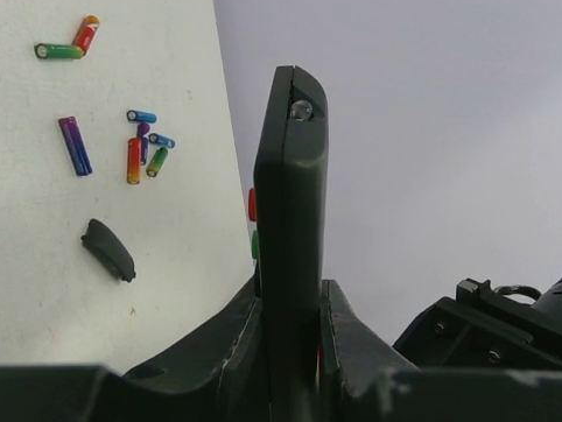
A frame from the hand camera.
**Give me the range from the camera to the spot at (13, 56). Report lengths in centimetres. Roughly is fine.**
30 centimetres

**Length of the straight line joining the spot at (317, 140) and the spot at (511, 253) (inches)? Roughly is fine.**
31 inches

